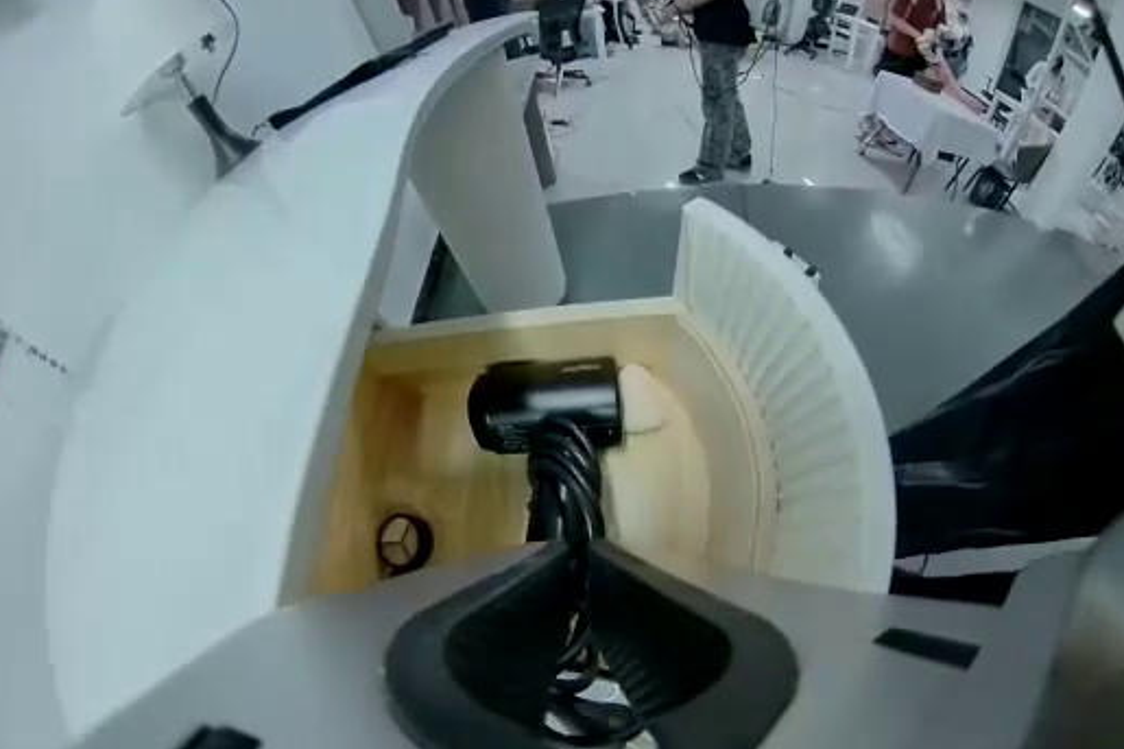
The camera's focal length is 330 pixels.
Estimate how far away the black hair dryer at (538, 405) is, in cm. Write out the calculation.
Actual size ≈ 11.4 cm
Opposite edges: (467, 409), (620, 401)
Size in the image = sqrt((620 - 467)^2 + (409 - 401)^2) = 153 px
Distance from the camera = focal length * actual size / size in the image = 330 * 11.4 / 153 = 24.6 cm
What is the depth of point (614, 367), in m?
0.249
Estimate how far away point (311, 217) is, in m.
0.110
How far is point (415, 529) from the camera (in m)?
0.256
